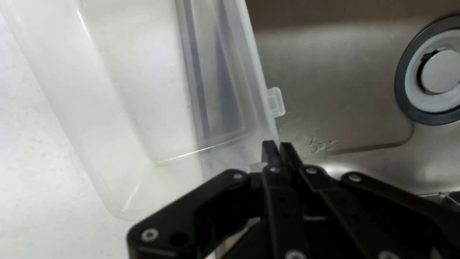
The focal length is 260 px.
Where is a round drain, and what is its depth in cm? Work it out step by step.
Pixel: (427, 80)
Edge pixels: (427, 27), (427, 124)
Span in the image = 124 − 27 = 97 px
Actual span ≈ 17.1 cm
Depth = focal length × actual span ÷ span in the image = 260 × 17.1 ÷ 97 = 45.8 cm
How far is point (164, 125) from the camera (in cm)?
25.0
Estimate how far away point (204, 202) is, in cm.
10.1
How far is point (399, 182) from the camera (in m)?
0.51
